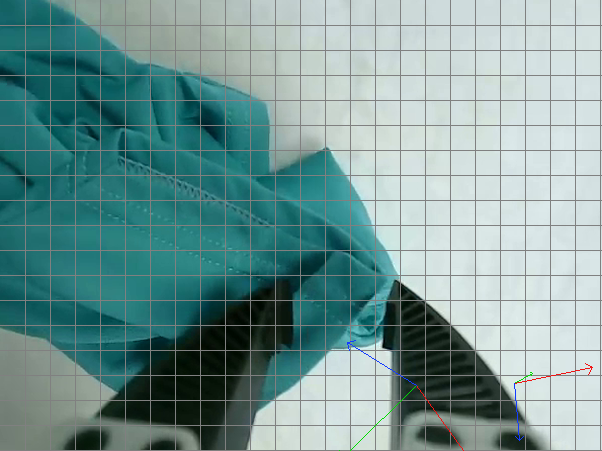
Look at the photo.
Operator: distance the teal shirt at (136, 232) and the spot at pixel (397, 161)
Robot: ~0.100 metres.
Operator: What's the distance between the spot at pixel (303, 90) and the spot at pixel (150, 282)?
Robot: ~0.090 metres.
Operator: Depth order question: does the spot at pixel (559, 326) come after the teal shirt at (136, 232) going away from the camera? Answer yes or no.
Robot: Yes.
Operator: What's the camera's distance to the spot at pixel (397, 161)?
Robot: ~0.180 metres.
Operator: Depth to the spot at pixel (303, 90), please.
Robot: ~0.176 metres.
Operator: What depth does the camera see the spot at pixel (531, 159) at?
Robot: ~0.179 metres.
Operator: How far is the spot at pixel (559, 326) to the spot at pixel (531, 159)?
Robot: ~0.074 metres.
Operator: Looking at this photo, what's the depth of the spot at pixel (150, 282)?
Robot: ~0.142 metres.
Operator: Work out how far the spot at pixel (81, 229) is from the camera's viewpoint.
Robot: ~0.139 metres.
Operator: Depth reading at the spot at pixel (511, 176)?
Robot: ~0.181 metres.
